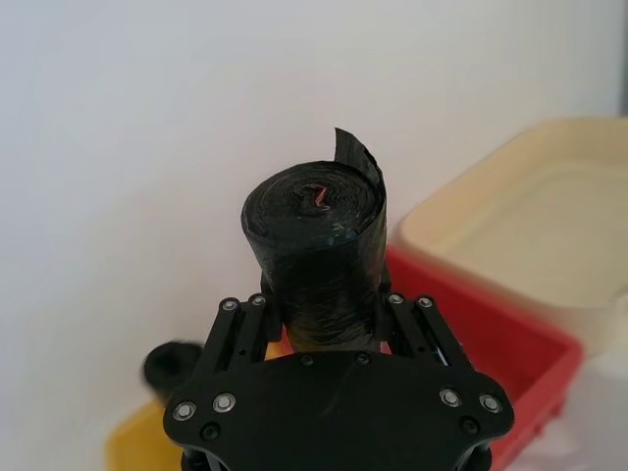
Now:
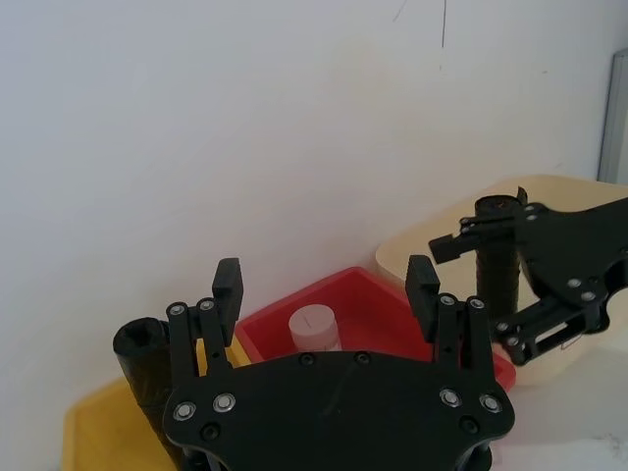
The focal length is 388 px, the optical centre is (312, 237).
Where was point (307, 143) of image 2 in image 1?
[316, 120]
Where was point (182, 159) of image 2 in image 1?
[182, 158]
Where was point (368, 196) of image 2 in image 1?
[387, 169]
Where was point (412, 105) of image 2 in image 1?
[424, 61]
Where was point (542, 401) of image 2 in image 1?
[609, 369]
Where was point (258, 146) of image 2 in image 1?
[263, 131]
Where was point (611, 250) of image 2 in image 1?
out of view
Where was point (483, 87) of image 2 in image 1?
[497, 29]
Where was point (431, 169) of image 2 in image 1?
[449, 129]
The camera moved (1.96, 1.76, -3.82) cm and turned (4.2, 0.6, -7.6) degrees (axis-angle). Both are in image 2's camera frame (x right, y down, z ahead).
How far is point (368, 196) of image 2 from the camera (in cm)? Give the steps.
Match in image 1: (387, 169)
Lens distortion: small
Corrected for the turn = (387, 169) rotated by (-4.2, -0.6, 7.6) degrees = (389, 208)
Parallax in x = 389 - 368 = 21 px
Pixels from centre = 389 - 312 = 77 px
Depth = (focal length * move right - pixels from centre * move ahead) / parallax = (388 * 1.96 - 77 * (-3.82)) / 21 = (760.48 - (-294.14)) / 21 = 1054.62 / 21 = 50.2 cm
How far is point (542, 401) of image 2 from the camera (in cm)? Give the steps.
Match in image 1: (609, 369)
Lens distortion: small
Corrected for the turn = (609, 369) rotated by (-4.2, -0.6, 7.6) degrees = (590, 440)
Parallax in x = 590 - 542 = 48 px
Pixels from centre = 590 - 312 = 278 px
Depth = (focal length * move right - pixels from centre * move ahead) / parallax = (388 * 1.96 - 278 * (-3.82)) / 48 = (760.48 - (-1061.96)) / 48 = 1822.44 / 48 = 38.0 cm
